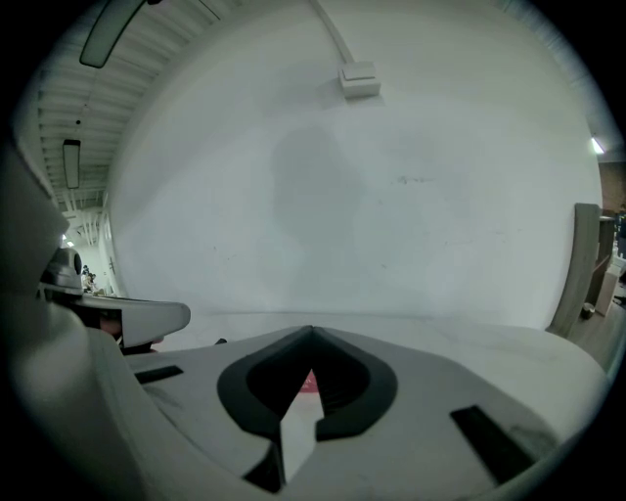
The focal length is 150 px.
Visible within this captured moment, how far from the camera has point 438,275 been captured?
27.7 cm

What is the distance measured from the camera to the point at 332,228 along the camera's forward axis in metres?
0.329

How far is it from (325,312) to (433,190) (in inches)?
15.38

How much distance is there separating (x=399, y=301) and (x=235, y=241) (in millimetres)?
474

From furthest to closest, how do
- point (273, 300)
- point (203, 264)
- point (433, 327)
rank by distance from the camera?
1. point (203, 264)
2. point (273, 300)
3. point (433, 327)

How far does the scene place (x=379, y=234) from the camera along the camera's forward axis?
0.303 metres

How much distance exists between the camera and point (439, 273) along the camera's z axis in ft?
0.905

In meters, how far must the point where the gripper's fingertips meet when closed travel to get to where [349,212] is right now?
0.260

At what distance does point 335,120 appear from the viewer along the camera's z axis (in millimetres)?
270

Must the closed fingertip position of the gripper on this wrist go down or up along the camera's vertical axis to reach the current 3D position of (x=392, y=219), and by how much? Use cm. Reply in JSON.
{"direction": "up", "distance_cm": 11.7}

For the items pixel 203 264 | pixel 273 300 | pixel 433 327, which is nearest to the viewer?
pixel 433 327

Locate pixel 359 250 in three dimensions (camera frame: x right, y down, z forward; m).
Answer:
(0.107, 0.001, 0.322)

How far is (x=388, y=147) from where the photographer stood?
0.256m

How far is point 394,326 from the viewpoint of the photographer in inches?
10.96

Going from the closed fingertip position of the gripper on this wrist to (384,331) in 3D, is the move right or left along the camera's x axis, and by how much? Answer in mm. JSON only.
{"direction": "right", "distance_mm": 163}

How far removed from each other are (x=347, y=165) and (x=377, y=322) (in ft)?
1.176

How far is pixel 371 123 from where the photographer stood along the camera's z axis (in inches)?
9.92

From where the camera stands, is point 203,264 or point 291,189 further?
point 203,264

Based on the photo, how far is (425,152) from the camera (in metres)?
0.234

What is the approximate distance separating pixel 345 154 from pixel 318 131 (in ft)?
0.284

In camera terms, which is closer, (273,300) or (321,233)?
(321,233)

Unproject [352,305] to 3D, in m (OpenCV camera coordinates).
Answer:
(0.102, 0.141, 0.349)

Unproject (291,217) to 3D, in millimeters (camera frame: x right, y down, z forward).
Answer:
(-49, -77, 349)

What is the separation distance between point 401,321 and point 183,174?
837 millimetres

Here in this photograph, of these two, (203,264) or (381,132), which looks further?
(203,264)

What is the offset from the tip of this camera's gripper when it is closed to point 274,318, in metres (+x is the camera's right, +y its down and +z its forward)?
(-0.098, 0.139, 0.274)

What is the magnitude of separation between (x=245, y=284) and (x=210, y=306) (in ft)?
0.785
